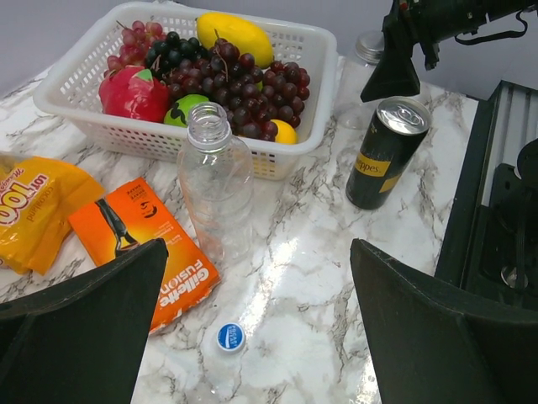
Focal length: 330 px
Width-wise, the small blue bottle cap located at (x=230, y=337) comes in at 28mm.
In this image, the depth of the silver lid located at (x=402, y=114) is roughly 331mm.
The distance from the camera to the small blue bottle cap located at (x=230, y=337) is 330mm.
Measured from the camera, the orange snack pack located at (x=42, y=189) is 360mm away.
